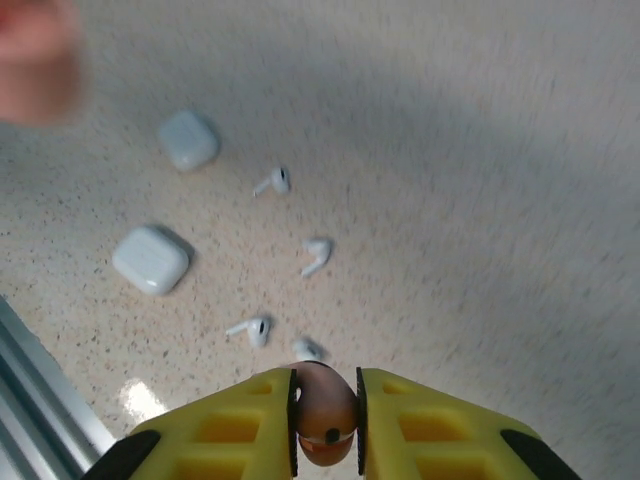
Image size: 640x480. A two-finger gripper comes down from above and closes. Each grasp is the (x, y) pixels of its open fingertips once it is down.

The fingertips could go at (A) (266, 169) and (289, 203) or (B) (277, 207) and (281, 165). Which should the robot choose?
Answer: B

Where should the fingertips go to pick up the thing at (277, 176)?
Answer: [[255, 195], [299, 175]]

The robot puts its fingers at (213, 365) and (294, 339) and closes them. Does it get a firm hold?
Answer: No

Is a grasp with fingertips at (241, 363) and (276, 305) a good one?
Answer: Yes

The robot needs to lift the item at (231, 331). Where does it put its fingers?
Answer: [[231, 368], [278, 296]]

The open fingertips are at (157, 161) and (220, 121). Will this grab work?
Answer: Yes

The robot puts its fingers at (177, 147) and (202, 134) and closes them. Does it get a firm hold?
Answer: No

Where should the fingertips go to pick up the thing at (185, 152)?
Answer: [[162, 165], [221, 127]]

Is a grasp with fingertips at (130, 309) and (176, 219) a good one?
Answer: Yes

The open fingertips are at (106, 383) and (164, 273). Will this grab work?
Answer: No

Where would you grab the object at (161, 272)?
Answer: [[127, 296], [182, 232]]

